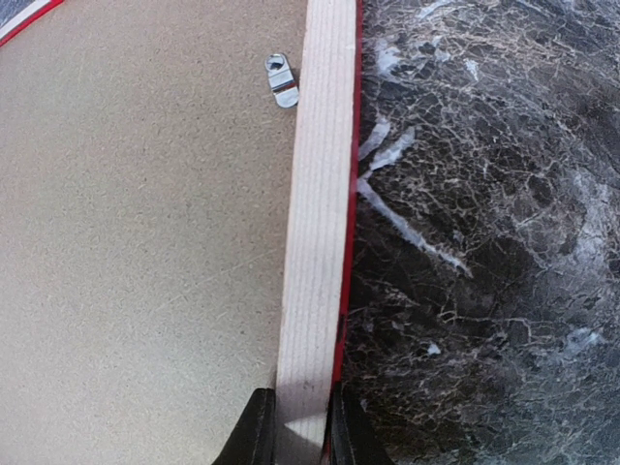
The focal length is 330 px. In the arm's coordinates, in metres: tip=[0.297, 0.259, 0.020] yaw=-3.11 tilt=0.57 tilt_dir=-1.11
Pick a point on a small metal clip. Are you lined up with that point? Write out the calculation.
Small metal clip: pixel (285, 89)
Going straight down, the gripper lands at: (307, 394)
Error right in the picture ≈ -0.006 m
Error up in the picture ≈ 0.099 m
Picture right, in the arm's axes = (cos(yaw), sin(yaw)) = (cos(-3.11), sin(-3.11)) = (-1.000, -0.032)
Picture up, in the arm's axes = (-sin(yaw), cos(yaw)) = (0.032, -1.000)
Move = error right × picture right + error up × picture up = -0.006 × (-1.000, -0.032) + 0.099 × (0.032, -1.000) = (0.009, -0.099) m
Goal = tip + move = (0.297, 0.259) + (0.009, -0.099) = (0.306, 0.160) m
Distance to move = √(0.009² + (-0.099)²) = 0.099 m
Lined up (within 0.02 m)? 0.099 ≥ 0.02, so no
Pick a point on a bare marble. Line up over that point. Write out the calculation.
Bare marble: pixel (482, 362)
Going straight down, the gripper lands at: (307, 394)
Error right in the picture ≈ 0.056 m
Error up in the picture ≈ 0.010 m
Picture right, in the arm's axes = (cos(yaw), sin(yaw)) = (cos(-3.11), sin(-3.11)) = (-1.000, -0.032)
Picture up, in the arm's axes = (-sin(yaw), cos(yaw)) = (0.032, -1.000)
Move = error right × picture right + error up × picture up = 0.056 × (-1.000, -0.032) + 0.010 × (0.032, -1.000) = (-0.056, -0.012) m
Goal = tip + move = (0.297, 0.259) + (-0.056, -0.012) = (0.241, 0.247) m
Distance to move = √((-0.056)² + (-0.012)²) = 0.057 m
Lined up before the move (within 0.02 m)? 0.057 ≥ 0.02, so no
